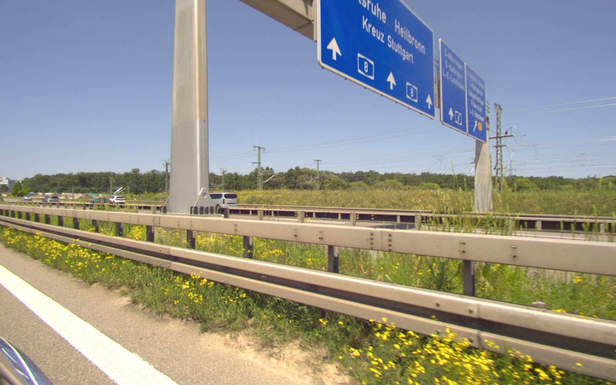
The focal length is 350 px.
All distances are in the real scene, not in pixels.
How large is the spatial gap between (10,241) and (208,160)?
23.5ft

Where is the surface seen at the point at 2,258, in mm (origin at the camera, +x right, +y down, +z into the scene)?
(-7602, 1594, 8691)

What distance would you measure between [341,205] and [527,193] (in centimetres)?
1664

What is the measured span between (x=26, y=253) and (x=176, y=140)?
5.05 meters

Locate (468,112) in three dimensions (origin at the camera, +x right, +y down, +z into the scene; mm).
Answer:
(9660, -4679, 21396)

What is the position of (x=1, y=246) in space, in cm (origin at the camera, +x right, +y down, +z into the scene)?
(-945, 161, 1079)

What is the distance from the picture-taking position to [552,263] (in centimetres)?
224

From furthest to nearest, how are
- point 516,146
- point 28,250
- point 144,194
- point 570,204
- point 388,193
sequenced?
point 144,194, point 516,146, point 388,193, point 570,204, point 28,250

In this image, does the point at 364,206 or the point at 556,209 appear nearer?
the point at 556,209

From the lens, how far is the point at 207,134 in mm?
7824

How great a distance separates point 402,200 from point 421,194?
188 centimetres

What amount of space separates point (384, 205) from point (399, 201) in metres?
1.55

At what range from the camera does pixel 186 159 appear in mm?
7681

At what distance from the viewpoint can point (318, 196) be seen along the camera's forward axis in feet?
136

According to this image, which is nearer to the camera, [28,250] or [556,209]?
[28,250]

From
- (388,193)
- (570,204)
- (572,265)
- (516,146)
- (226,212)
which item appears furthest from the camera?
(516,146)

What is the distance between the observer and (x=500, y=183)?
419cm

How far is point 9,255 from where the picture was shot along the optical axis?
30.1ft

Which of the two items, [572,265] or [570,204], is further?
[570,204]

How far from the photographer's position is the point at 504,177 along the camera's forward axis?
4.17 meters

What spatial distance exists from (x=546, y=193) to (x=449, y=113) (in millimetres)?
16234

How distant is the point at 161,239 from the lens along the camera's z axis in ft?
34.0

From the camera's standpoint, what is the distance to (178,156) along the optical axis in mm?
7907
